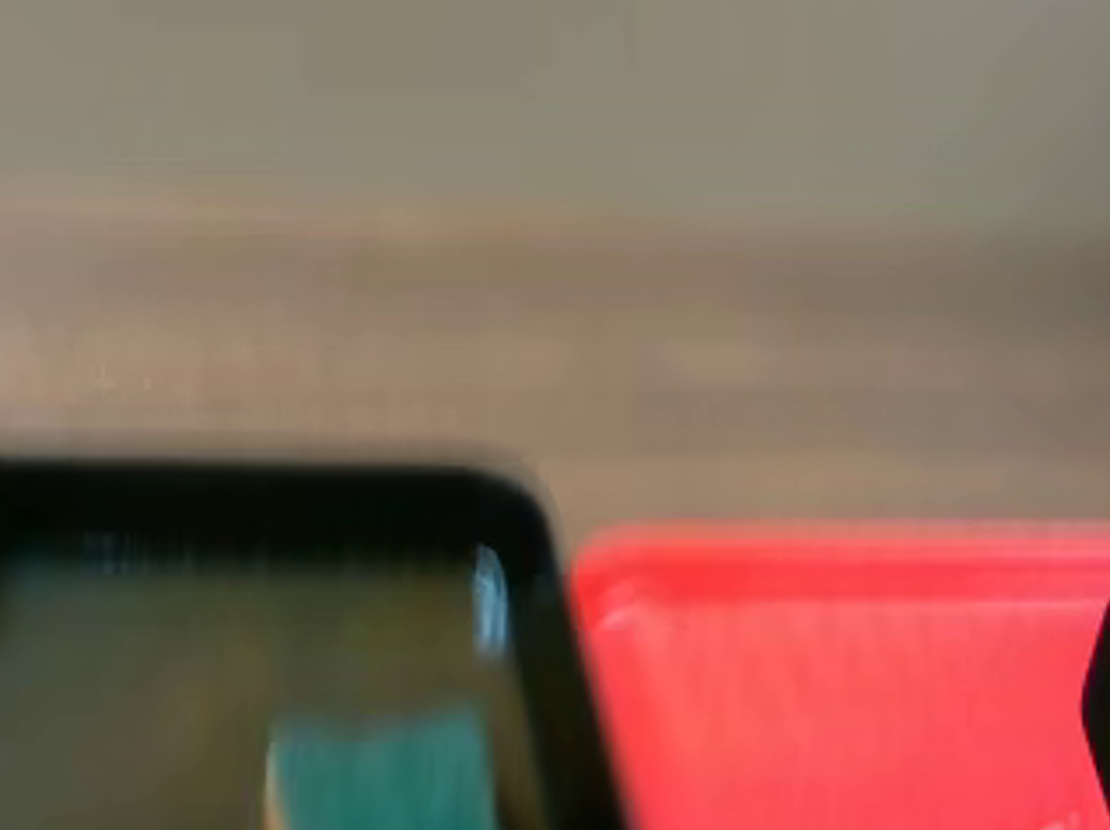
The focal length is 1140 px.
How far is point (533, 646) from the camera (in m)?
0.33
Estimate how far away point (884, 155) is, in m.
0.69
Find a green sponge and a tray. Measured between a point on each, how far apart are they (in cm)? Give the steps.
Green sponge: at (376, 789), depth ≈ 26.5 cm
Tray: at (838, 667), depth ≈ 36.2 cm
Difference in the image plane ≈ 13.5 cm
Depth difference = 36.2 - 26.5 = 9.7 cm
Straight-line distance = sqrt(difference in the image plane^2 + depth difference^2) = sqrt(13.5^2 + 9.7^2) = 16.6 cm
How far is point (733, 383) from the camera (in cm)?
51.7
